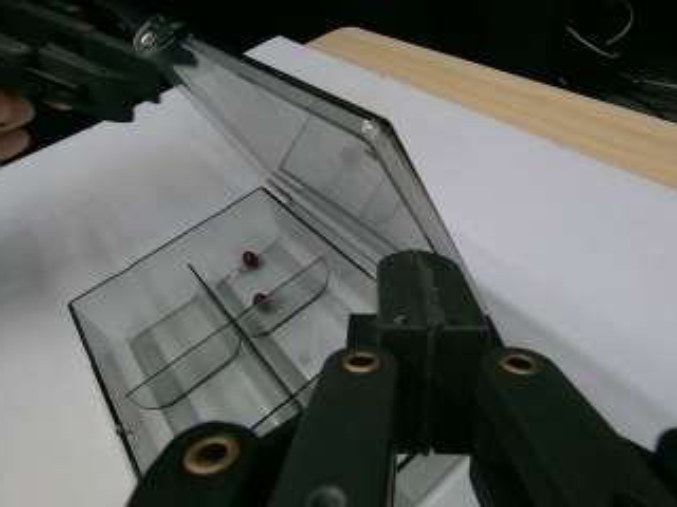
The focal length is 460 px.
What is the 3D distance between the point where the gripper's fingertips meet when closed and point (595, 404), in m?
0.139

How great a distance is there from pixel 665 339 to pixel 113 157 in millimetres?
469

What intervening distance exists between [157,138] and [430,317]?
1.472ft

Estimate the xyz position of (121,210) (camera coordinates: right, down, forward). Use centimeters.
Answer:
(-17.8, -3.6, 39.0)

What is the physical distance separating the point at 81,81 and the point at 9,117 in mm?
44

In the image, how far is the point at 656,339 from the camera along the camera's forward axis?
206mm

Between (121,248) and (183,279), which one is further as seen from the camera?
(121,248)

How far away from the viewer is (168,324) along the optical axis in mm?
286

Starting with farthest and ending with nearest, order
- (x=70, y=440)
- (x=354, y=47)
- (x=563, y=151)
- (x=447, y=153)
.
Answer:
(x=354, y=47) → (x=447, y=153) → (x=563, y=151) → (x=70, y=440)

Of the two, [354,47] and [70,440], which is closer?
[70,440]

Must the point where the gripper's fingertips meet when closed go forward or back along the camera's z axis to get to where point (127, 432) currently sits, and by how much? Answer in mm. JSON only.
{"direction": "forward", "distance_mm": 84}

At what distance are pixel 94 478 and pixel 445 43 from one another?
148.4 cm

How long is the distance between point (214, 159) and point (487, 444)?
0.384m

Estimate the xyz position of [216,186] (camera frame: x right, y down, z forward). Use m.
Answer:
(-0.098, -0.054, 0.381)

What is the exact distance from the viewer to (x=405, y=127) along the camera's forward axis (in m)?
0.380

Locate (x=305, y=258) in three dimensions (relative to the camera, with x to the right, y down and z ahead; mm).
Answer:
(-20, 3, 298)

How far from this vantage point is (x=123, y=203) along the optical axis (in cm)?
39.7

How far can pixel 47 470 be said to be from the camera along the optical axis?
23.8 cm

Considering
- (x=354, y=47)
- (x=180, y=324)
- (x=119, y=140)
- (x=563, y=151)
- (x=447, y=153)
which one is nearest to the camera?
(x=180, y=324)

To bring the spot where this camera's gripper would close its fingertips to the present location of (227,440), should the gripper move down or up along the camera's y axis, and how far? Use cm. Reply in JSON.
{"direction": "down", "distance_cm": 1.7}

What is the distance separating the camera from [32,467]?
0.241 meters

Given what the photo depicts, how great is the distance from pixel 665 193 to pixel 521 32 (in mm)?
1147

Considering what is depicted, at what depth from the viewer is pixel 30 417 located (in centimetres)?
26.4

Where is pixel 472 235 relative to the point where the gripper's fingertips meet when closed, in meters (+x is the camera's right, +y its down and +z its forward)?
(0.067, -0.018, 0.167)

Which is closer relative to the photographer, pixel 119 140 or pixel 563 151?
pixel 563 151

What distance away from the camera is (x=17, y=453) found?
0.249 m

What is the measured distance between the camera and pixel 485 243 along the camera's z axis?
27.1cm
